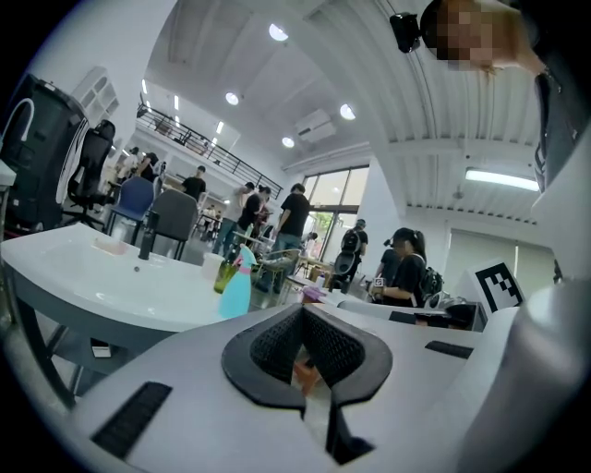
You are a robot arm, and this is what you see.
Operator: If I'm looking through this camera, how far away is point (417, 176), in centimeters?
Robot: Maybe 183.4 centimeters.
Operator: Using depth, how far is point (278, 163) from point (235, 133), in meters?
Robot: Around 2.499 meters, point to point.
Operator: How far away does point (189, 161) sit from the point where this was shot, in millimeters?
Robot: Approximately 3985 millimeters.
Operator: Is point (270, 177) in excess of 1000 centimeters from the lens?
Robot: No
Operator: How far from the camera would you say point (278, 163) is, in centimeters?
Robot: Maybe 653.7 centimeters.
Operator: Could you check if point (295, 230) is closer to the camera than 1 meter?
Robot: No
